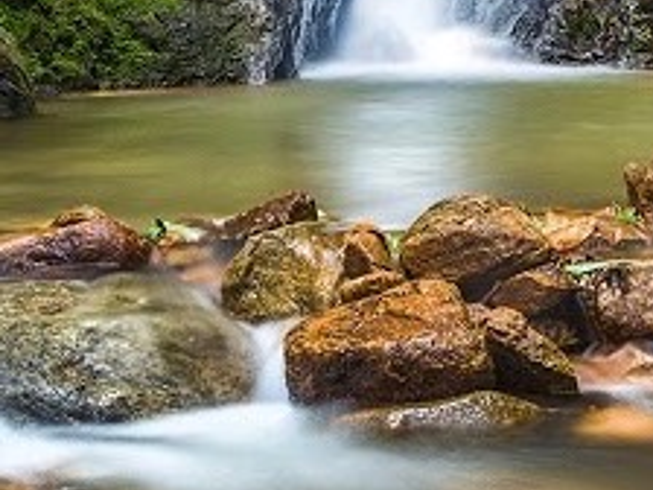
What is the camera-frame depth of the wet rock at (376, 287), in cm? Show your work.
Opposite edges: (338, 298), (403, 275)
Actual span across the line of sight ≈ 25.3 cm
Apparent span = sqrt((403 - 338)^2 + (298 - 275)^2) = 69 px
Focal length ≈ 1330 px
Distance from the camera = focal length * actual span / apparent span = 1330 * 25.3 / 69 = 487.7 cm
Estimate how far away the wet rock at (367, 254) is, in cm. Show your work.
Opposite edges: (365, 222), (365, 276)
Actual span across the line of sight ≈ 20.6 cm
Apparent span = 276 - 222 = 54 px
Distance from the camera = focal length * actual span / apparent span = 1330 * 20.6 / 54 = 507.4 cm
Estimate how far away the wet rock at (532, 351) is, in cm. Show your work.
Opposite edges: (476, 311), (576, 395)
Actual span across the line of sight ≈ 43.1 cm
Apparent span = sqrt((576 - 476)^2 + (395 - 311)^2) = 131 px
Distance from the camera = focal length * actual span / apparent span = 1330 * 43.1 / 131 = 437.6 cm
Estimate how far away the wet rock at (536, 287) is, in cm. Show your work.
Opposite edges: (486, 305), (573, 278)
Actual span across the line of sight ≈ 32.8 cm
Apparent span = sqrt((573 - 486)^2 + (305 - 278)^2) = 91 px
Distance from the camera = focal length * actual span / apparent span = 1330 * 32.8 / 91 = 479.4 cm
